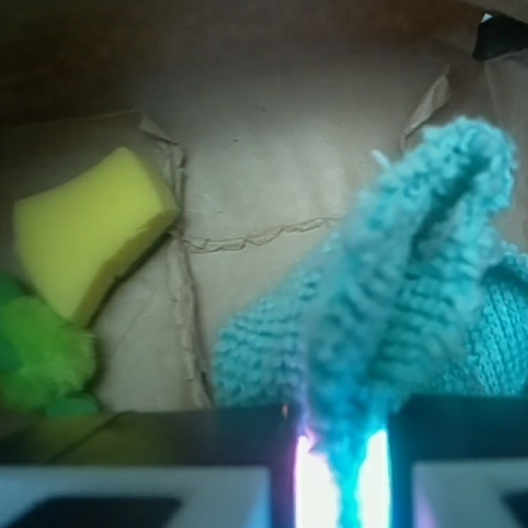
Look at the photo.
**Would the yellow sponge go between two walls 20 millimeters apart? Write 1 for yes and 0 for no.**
0

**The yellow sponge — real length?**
58 millimeters

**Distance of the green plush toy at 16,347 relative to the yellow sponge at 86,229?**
45 millimeters

